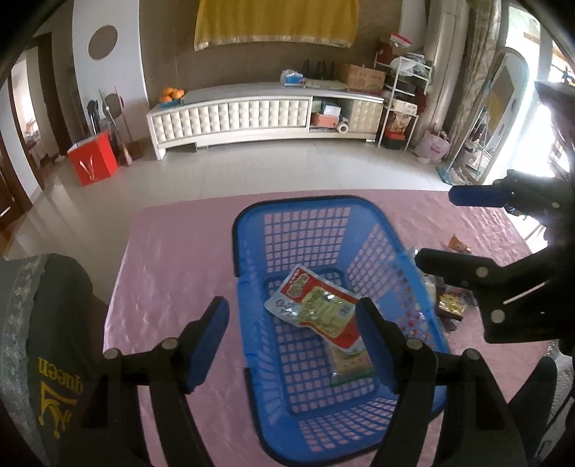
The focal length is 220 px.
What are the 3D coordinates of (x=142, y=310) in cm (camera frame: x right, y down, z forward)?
(-23.7, 11.1, 27.9)

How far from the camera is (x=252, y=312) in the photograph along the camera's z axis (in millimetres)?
180

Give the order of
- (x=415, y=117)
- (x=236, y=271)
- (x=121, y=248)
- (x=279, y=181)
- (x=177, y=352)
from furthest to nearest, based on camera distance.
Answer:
1. (x=415, y=117)
2. (x=279, y=181)
3. (x=121, y=248)
4. (x=236, y=271)
5. (x=177, y=352)

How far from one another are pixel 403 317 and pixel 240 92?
1531 millimetres

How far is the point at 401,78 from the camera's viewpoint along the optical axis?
1170 millimetres

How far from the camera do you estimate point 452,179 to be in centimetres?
144.7

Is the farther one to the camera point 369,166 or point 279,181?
point 369,166

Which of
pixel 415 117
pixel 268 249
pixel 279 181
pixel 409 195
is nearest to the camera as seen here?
pixel 268 249

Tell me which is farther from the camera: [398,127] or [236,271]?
[398,127]

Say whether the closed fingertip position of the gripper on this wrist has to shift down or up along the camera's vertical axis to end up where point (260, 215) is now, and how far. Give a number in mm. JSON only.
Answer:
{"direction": "up", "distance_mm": 65}

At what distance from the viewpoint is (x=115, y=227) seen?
98.1 cm

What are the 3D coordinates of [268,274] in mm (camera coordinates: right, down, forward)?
(-34, 51, 332)

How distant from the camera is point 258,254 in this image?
296mm

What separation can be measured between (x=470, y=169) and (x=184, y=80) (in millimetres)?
2795

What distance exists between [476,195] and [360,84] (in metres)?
1.660

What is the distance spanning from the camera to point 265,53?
47.34 inches

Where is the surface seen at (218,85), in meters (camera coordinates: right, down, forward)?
(-0.571, -1.223, 1.344)

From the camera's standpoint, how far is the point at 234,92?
1197mm

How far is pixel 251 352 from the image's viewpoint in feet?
0.507

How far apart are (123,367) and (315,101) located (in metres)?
1.688

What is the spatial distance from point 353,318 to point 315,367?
0.273 ft

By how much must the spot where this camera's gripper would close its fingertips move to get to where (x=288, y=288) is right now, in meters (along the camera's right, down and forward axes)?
(-0.004, 0.035, 0.188)

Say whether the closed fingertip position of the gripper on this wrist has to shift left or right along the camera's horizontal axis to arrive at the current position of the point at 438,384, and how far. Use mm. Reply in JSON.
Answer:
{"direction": "right", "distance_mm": 55}

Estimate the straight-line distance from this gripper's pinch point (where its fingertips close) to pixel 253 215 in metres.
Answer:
0.143

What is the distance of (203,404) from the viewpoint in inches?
8.24

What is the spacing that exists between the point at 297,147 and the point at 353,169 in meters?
0.442
